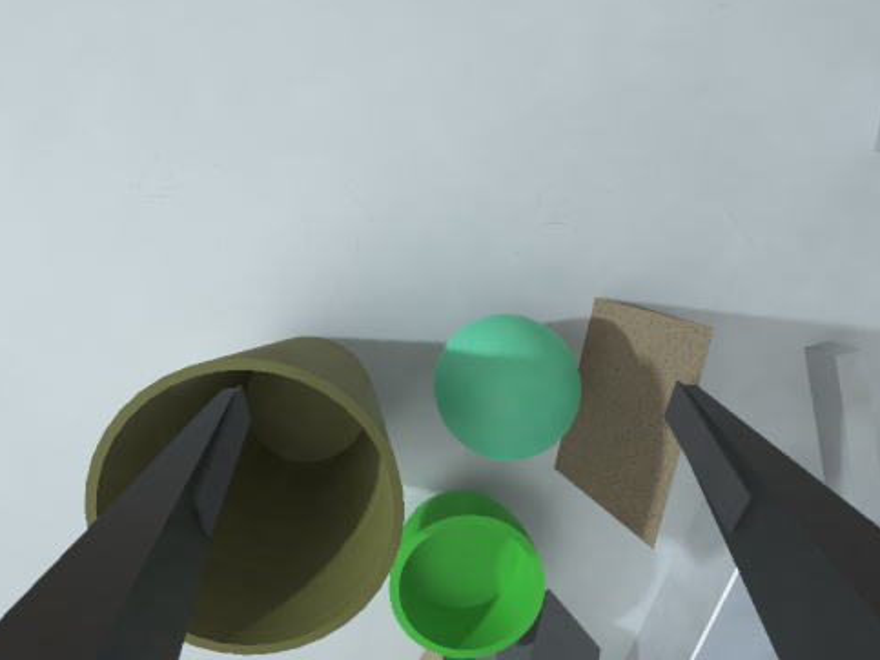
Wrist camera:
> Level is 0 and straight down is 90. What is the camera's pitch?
around 79 deg
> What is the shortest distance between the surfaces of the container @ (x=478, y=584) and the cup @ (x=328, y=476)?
around 0.03 m
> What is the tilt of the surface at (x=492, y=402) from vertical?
around 69 deg
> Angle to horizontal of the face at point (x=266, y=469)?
around 82 deg
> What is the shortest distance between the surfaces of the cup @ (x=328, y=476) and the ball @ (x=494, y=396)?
around 0.02 m
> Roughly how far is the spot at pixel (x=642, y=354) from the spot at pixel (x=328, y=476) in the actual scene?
around 0.14 m
